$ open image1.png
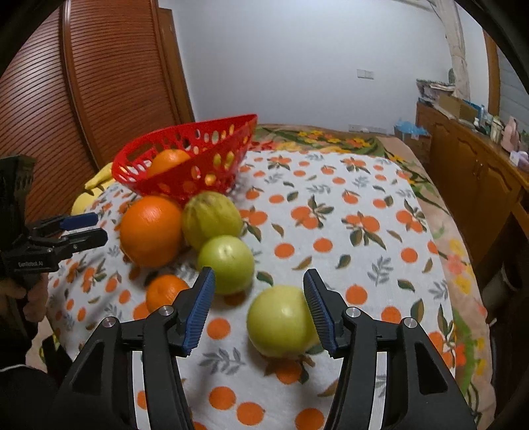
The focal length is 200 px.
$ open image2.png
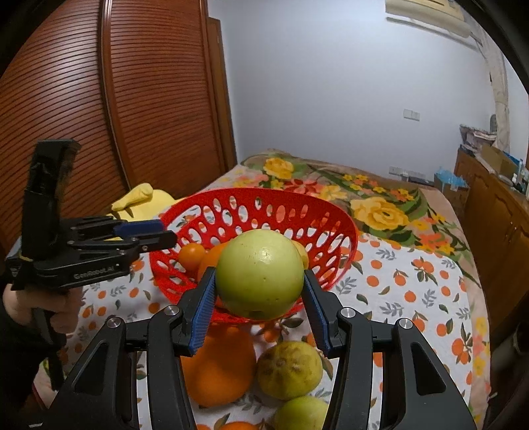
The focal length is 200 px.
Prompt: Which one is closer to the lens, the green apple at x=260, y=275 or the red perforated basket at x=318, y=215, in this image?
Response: The green apple, I think.

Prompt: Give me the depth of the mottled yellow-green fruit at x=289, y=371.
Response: It's 0.127 m away.

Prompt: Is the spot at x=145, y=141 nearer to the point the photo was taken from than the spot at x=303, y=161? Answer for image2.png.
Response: yep

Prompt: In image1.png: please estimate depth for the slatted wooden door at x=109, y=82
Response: Approximately 0.652 m.

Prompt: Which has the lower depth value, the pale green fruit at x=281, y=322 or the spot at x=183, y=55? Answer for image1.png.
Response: Closer: the pale green fruit at x=281, y=322

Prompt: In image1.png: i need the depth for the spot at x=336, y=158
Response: It's roughly 0.351 m from the lens.

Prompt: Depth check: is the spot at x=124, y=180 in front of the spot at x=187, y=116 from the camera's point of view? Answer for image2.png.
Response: yep

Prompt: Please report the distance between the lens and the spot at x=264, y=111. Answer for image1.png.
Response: It's about 2.015 m away.

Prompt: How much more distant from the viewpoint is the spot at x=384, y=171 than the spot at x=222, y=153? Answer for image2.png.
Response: The gap is 0.401 m.

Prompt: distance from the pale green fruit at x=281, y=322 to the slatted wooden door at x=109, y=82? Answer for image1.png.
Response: approx 1.223 m

